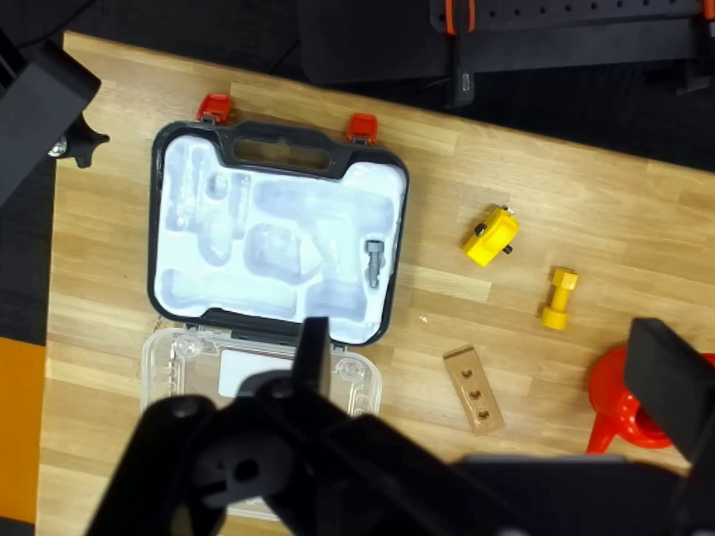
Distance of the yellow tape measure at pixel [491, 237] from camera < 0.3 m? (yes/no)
no
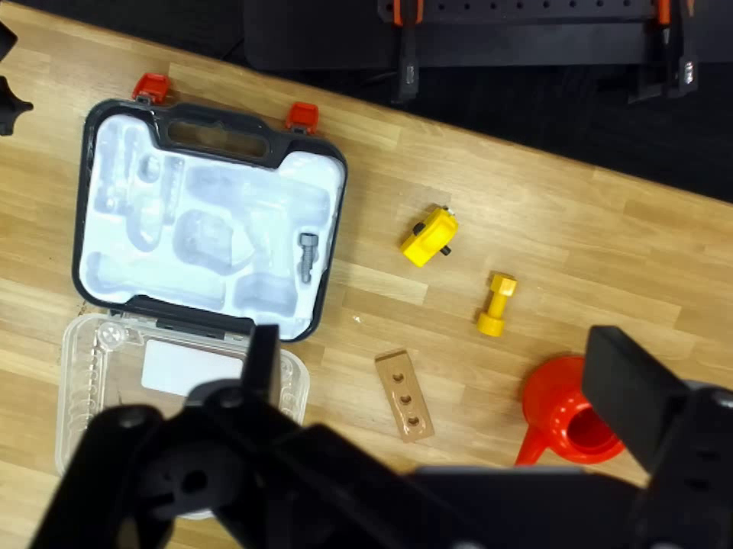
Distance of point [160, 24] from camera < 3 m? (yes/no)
yes
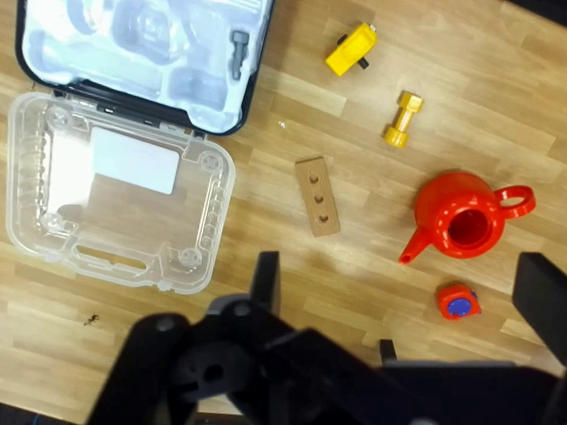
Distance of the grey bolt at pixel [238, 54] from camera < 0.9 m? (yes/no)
yes
